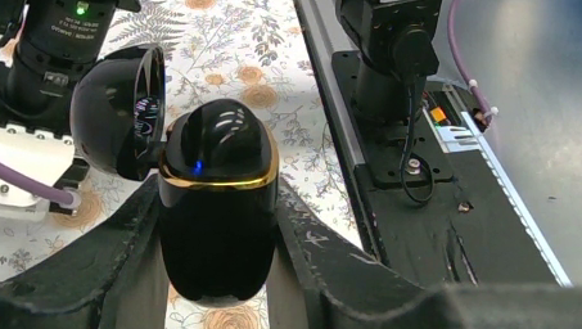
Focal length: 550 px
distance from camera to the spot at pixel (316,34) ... 0.665 m
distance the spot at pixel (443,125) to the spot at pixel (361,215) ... 0.142 m
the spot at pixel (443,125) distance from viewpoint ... 0.559 m
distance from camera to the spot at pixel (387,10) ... 0.436 m
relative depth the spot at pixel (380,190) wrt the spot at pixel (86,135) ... 0.400 m
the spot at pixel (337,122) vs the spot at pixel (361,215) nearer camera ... the spot at pixel (361,215)
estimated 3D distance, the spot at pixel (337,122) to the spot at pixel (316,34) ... 0.151 m
